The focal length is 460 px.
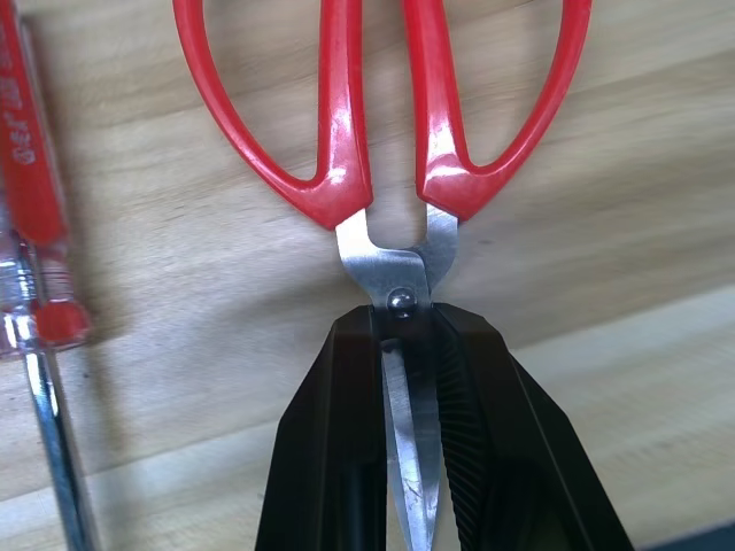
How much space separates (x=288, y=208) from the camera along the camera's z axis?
0.361 ft

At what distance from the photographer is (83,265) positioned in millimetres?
110

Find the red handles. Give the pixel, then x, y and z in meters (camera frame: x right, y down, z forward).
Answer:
[346, 138], at (-0.004, -0.029, 0.095)

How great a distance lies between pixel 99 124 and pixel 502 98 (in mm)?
98

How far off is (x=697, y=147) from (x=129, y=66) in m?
0.14

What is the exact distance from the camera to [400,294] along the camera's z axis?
99 mm

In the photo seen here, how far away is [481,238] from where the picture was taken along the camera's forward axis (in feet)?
0.36

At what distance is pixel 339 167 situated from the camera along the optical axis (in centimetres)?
9.6

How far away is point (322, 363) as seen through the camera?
78mm

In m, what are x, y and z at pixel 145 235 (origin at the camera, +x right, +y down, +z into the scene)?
(-0.054, -0.010, 0.110)

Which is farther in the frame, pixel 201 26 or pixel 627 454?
pixel 627 454

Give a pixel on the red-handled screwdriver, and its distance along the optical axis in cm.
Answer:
(29, 194), 9.9 cm

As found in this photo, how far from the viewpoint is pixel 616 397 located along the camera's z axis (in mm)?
116

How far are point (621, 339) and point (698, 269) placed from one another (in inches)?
1.06

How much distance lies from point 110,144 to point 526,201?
0.336ft

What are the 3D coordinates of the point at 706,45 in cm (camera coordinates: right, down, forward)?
(8.6, -5.9, 11.4)

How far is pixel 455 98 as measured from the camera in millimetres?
96
